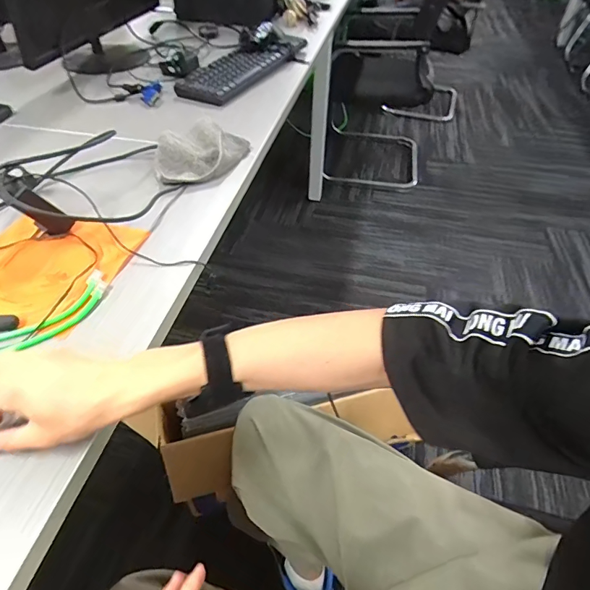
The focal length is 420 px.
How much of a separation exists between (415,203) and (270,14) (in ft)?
3.151

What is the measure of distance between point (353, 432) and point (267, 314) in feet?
2.859

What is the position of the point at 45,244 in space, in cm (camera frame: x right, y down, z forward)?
(-33.5, -6.8, 55.7)

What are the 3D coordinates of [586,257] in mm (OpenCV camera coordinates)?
(1169, -152, 1667)

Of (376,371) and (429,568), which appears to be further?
(429,568)

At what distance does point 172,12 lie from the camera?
1.322 metres

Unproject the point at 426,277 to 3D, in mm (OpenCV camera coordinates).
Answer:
(508, -68, 1599)

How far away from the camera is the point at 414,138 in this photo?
2.155 meters

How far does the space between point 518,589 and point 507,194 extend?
183.0 centimetres

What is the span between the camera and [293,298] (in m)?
1.527

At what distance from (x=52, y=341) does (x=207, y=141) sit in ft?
1.510

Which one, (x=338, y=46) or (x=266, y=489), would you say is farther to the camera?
(x=338, y=46)

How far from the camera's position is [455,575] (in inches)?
17.94

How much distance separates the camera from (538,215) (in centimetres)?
184.0

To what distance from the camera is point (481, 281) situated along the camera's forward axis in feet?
5.218

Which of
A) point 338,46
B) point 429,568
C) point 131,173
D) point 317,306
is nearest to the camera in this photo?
point 429,568

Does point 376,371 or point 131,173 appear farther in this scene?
point 131,173

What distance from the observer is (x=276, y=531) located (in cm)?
61.8

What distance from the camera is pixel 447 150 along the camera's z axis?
6.786ft

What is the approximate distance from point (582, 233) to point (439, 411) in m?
1.734

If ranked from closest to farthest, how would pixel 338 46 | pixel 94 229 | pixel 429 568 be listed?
pixel 429 568 < pixel 94 229 < pixel 338 46

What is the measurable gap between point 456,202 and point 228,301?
117.1 centimetres

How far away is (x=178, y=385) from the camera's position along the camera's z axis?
1.095 ft
